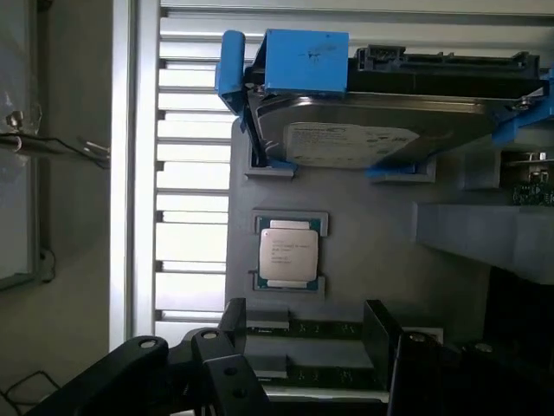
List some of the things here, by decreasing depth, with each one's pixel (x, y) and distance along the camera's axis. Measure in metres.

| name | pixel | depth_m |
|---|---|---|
| green circuit board | [298, 376] | 0.252 |
| green circuit board | [298, 328] | 0.248 |
| gray plastic holder | [425, 172] | 0.224 |
| green circuit board | [524, 193] | 0.223 |
| gray plastic holder | [519, 240] | 0.134 |
| hard drive | [302, 100] | 0.116 |

